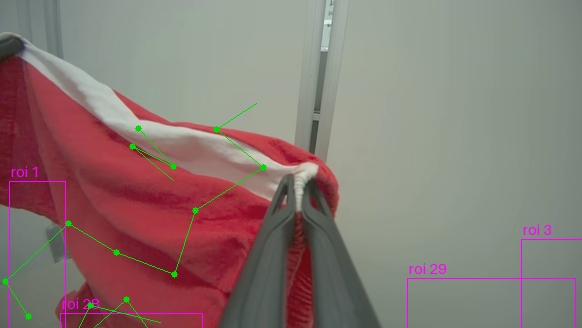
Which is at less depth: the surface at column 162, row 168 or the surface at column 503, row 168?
The surface at column 162, row 168

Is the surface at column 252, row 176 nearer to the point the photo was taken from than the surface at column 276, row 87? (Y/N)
Y

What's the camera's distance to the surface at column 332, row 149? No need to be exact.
52cm

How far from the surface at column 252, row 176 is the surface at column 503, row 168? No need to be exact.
51cm

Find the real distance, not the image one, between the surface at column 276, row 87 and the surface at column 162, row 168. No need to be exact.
44cm

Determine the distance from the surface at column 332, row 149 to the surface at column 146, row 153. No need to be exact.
43cm

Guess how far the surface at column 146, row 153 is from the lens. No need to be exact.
13cm

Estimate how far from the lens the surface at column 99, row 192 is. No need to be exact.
12cm

